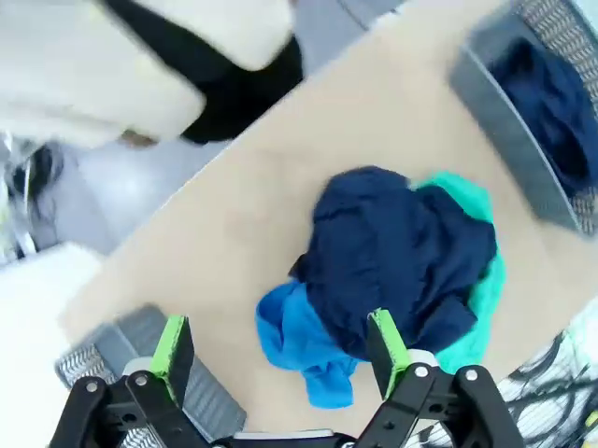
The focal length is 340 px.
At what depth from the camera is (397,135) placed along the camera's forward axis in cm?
45.5

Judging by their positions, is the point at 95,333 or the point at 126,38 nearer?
the point at 126,38

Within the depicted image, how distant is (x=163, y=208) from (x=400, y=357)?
0.48m

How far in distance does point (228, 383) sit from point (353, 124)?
47.1 centimetres

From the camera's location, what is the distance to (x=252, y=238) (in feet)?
1.64

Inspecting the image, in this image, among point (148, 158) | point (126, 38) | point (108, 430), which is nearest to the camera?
point (108, 430)

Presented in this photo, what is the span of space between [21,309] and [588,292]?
1.72 m

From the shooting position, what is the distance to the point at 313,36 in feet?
4.17

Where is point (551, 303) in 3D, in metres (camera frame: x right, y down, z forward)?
(0.436, 0.136, 0.457)

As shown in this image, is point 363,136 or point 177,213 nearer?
point 363,136

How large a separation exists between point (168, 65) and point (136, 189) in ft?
3.97

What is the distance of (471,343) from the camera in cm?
36.0

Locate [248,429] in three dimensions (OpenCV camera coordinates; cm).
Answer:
(-9.5, 38.6, 55.3)

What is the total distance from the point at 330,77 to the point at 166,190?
3.884 ft

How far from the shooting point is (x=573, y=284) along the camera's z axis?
44.8 centimetres

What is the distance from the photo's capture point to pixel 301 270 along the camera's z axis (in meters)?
0.45

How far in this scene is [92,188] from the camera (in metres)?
1.50

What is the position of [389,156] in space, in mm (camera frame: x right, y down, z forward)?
(127, -97, 460)

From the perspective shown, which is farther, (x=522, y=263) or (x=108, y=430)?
(x=522, y=263)

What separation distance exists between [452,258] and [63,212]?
190.3cm

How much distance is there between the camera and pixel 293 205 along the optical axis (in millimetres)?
486

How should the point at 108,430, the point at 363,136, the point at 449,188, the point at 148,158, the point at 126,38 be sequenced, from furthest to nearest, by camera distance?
the point at 148,158 > the point at 363,136 > the point at 449,188 > the point at 126,38 > the point at 108,430

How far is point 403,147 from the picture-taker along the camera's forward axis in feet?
1.50
